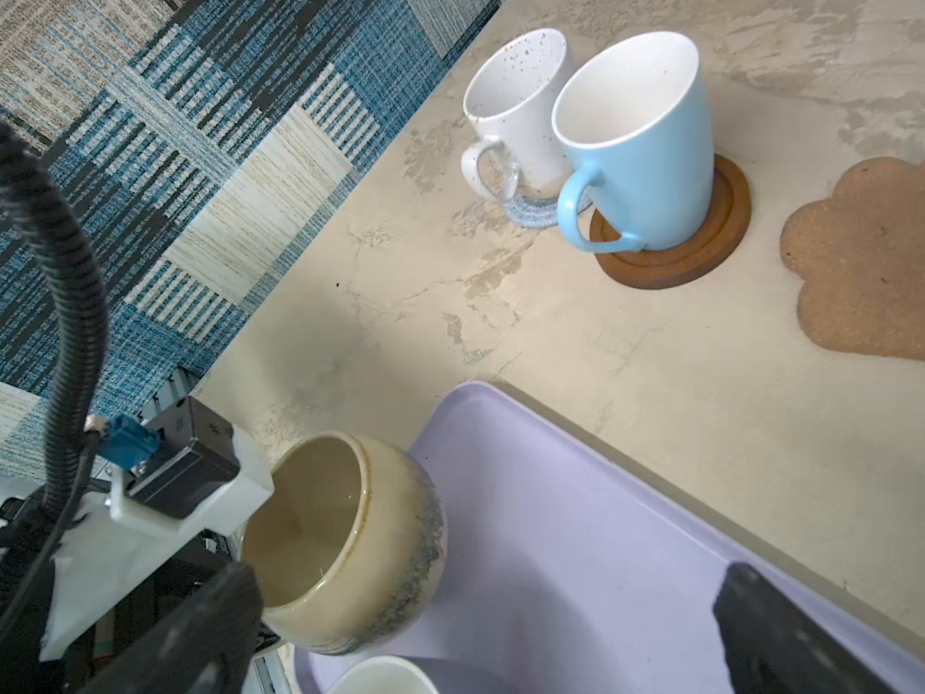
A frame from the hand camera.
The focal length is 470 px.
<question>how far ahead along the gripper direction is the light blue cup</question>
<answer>Approximately 0.274 meters.</answer>
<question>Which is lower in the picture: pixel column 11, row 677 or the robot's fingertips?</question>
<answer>Pixel column 11, row 677 is lower in the picture.</answer>
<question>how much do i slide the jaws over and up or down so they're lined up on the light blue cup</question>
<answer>0.096 meters right and 0.065 meters up to line up with the light blue cup.</answer>
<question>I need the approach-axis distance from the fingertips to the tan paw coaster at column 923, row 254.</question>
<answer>0.170 meters along the approach axis.</answer>
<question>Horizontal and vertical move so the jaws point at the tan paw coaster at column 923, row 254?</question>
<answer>Just 0.228 meters right and 0.008 meters up.</answer>
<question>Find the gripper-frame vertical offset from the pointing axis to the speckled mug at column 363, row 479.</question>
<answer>The up/down move of the end effector in its own frame that lines it up with the speckled mug at column 363, row 479 is 0.080 meters down.</answer>
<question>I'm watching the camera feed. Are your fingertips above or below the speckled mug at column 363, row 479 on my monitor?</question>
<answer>The fingertips appear below the speckled mug at column 363, row 479 in the image.</answer>
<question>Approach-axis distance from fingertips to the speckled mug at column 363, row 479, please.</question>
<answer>The speckled mug at column 363, row 479 is 0.115 meters ahead.</answer>
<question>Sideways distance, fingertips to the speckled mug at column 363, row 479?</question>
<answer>Best guess: 0.059 meters left.</answer>
